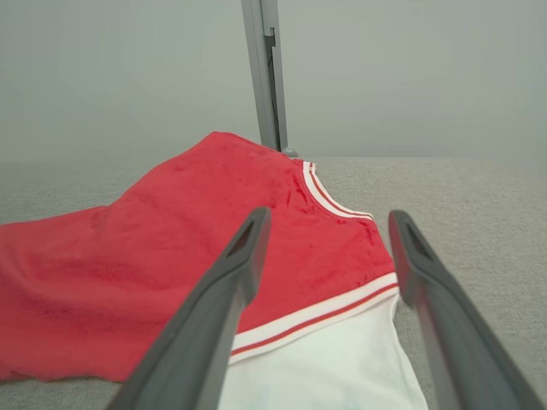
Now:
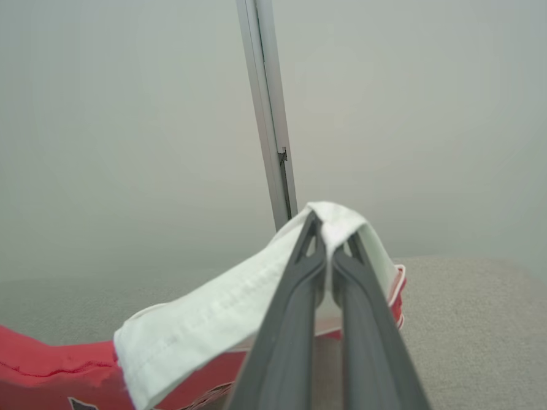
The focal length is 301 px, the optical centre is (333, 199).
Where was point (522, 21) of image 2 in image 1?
out of view
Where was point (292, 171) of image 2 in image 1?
[280, 59]
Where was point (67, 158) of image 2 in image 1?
[11, 29]
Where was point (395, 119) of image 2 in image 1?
out of view
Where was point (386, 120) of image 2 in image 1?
out of view
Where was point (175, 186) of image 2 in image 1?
[141, 70]
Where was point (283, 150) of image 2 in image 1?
[270, 32]
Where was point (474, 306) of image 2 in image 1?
[486, 197]
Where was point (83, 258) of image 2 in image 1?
[42, 156]
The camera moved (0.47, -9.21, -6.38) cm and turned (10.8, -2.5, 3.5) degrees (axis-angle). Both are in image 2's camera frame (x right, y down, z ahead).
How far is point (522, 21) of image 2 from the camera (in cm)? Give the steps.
Same point in image 1: out of view, so can't triangulate
Depth by eye ≈ 57.8 cm
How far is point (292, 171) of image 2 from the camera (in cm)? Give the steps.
Same point in image 1: (280, 59)
Lens distortion: small
With the camera's turn undone = (280, 59) rotated by (-10.8, 2.5, -3.5) degrees = (290, 127)
Parallax in y = 127 - 171 = -44 px
Pixels from centre = 127 - 199 = -72 px
Depth = (focal length * move down - pixels from centre * move ahead) / parallax = (301 * (-9.21) - (-72) * (-6.38)) / (-44) = (-2772.21 - 459.36) / (-44) = -3231.57 / (-44) = 73.4 cm
